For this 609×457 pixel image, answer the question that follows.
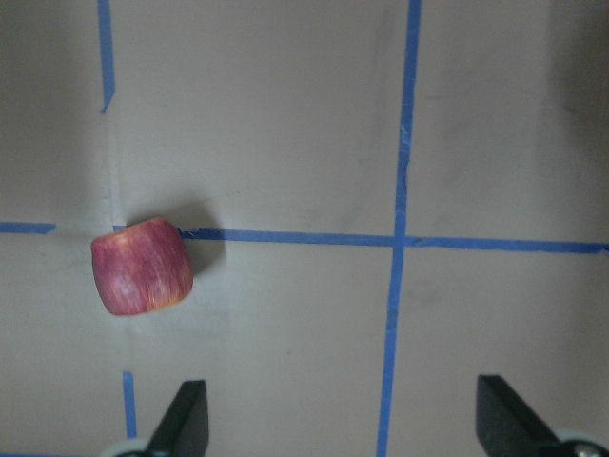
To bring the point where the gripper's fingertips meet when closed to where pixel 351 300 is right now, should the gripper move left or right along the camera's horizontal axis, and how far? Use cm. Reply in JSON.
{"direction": "right", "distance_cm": 2.8}

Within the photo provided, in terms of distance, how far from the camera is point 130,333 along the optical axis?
0.409 m

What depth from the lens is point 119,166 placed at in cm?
37.2

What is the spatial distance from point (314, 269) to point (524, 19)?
0.257 metres

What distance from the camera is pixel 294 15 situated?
34.0 cm

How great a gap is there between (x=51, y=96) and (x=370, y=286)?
310mm

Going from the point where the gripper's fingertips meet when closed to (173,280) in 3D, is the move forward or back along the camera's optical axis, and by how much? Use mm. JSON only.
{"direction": "forward", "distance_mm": 175}

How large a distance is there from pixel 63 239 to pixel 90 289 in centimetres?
5.1

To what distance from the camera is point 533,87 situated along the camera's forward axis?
34.7 cm

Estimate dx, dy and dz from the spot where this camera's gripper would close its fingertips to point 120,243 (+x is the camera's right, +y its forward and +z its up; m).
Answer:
(-0.148, 0.164, 0.047)

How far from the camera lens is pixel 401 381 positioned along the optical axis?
0.411m

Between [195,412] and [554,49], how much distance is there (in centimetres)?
36.2

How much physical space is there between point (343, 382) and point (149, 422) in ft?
0.632

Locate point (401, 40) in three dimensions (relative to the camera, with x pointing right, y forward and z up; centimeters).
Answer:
(7.3, 34.1, 14.5)

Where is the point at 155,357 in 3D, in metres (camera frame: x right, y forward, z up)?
(-0.141, 0.414, -0.121)

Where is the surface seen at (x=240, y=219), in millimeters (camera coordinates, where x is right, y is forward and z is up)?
(-57, 379, 8)

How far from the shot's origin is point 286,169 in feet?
1.207

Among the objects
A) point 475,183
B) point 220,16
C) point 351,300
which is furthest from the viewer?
point 351,300

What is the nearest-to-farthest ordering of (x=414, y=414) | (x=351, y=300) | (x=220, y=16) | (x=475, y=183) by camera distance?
(x=220, y=16) → (x=475, y=183) → (x=351, y=300) → (x=414, y=414)

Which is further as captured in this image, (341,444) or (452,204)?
(341,444)

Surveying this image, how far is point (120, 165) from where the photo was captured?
1.221 ft

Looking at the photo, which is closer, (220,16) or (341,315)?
(220,16)

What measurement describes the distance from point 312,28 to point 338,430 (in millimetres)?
360

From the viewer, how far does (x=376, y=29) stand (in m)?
0.340

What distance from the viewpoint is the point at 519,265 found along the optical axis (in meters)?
0.381

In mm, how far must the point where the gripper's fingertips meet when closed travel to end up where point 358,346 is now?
251

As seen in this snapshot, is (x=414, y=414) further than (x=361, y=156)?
Yes
